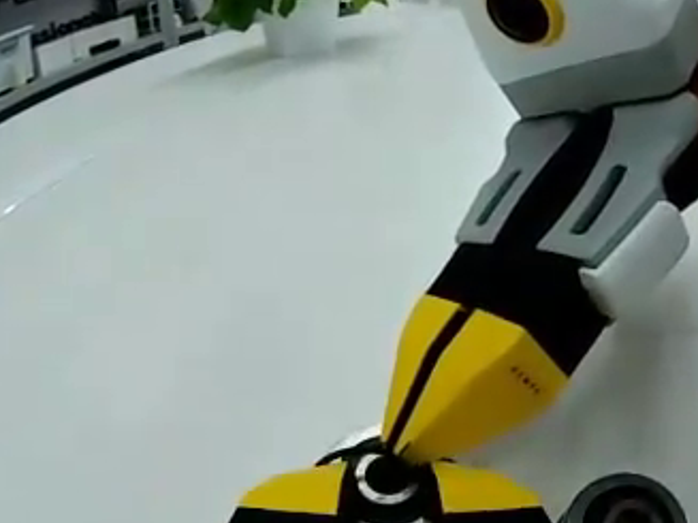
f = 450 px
Prompt: Of point (669, 421) and point (684, 359), which one is farther from the camera? Reply in plain English.
Response: Point (684, 359).

Prompt: Of point (54, 440) and the wheel @ (389, 513), which one is farther from the camera? Reply in plain English.
Response: Point (54, 440).

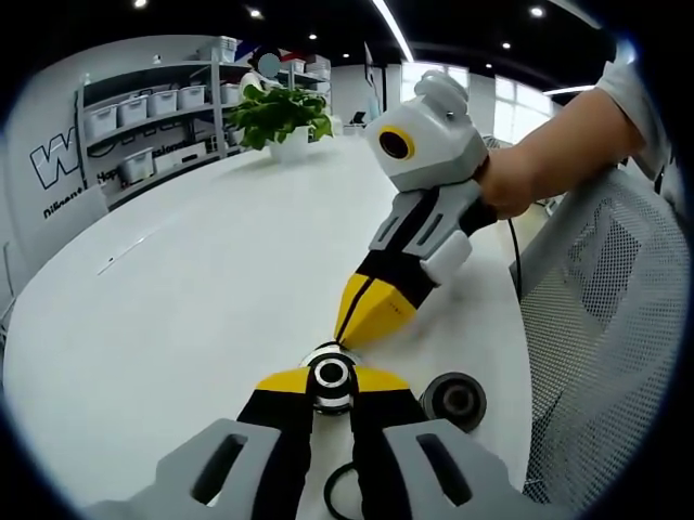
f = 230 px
Prompt: Of point (426, 80) and point (372, 141), which one is farther from the camera? Reply in plain English.
Response: Point (372, 141).

Prompt: Of the wheel @ (331, 374) and point (255, 261), which one is farther from the camera? Reply in plain English.
Response: Point (255, 261).

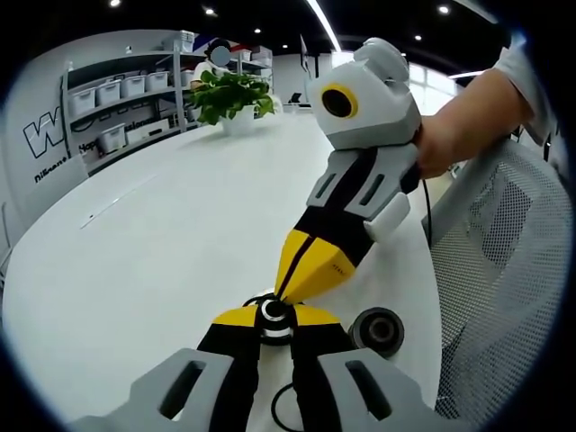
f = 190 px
Prompt: Of point (280, 91) and the small metal wheel @ (274, 315), which one is farther from the camera? Reply in plain English.
Response: Point (280, 91).

Prompt: Of point (388, 227) and point (372, 365), which one is farther from the camera? Reply in plain English.
Response: Point (388, 227).

